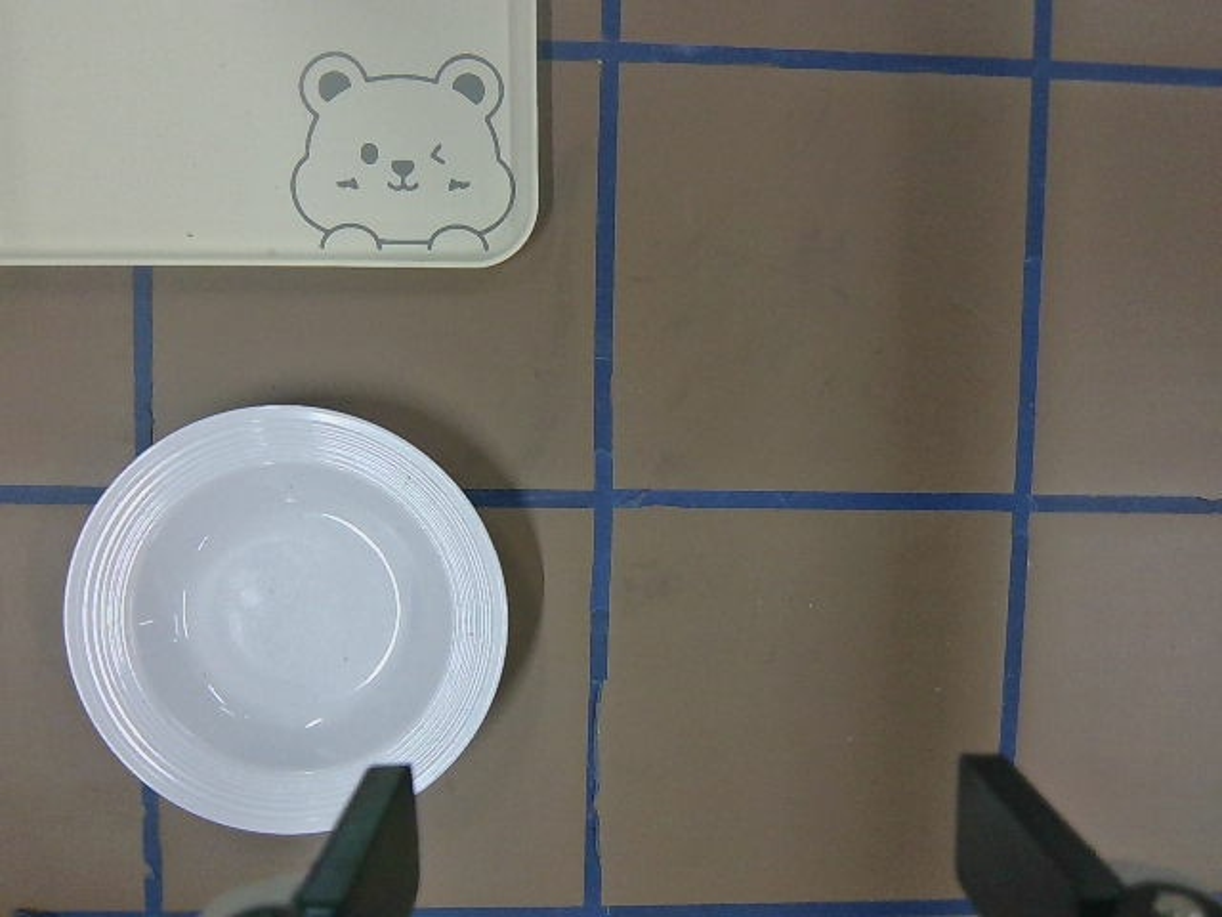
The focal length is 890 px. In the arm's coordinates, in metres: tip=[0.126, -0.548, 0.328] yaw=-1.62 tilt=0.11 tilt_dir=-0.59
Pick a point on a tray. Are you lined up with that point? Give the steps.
Tray: pixel (218, 132)
Going straight down, the gripper lands at: (604, 555)
Gap right in the picture ≈ -0.195 m
Gap up in the picture ≈ 0.229 m
Picture right, in the arm's axes = (cos(yaw), sin(yaw)) = (cos(-1.62), sin(-1.62)) = (-0.049, -0.999)
Picture up, in the arm's axes = (-sin(yaw), cos(yaw)) = (0.999, -0.049)
Move = gap right × picture right + gap up × picture up = -0.195 × (-0.049, -0.999) + 0.229 × (0.999, -0.049) = (0.238, 0.184) m
Goal = tip + move = (0.126, -0.548) + (0.238, 0.184) = (0.364, -0.364) m
Length of the move = √(0.238² + 0.184²) = 0.301 m
Lined up (within 0.02 m)? 0.301 ≥ 0.02, so no
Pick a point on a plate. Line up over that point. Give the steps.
Plate: pixel (287, 616)
Going straight down, the gripper lands at: (604, 555)
Gap right in the picture ≈ -0.172 m
Gap up in the picture ≈ -0.026 m
Picture right, in the arm's axes = (cos(yaw), sin(yaw)) = (cos(-1.62), sin(-1.62)) = (-0.049, -0.999)
Picture up, in the arm's axes = (-sin(yaw), cos(yaw)) = (0.999, -0.049)
Move = gap right × picture right + gap up × picture up = -0.172 × (-0.049, -0.999) + (-0.026) × (0.999, -0.049) = (-0.018, 0.173) m
Goal = tip + move = (0.126, -0.548) + (-0.018, 0.173) = (0.108, -0.375) m
Length of the move = √((-0.018)² + 0.173²) = 0.174 m
Already lined up (within 0.02 m)? 0.174 ≥ 0.02, so no
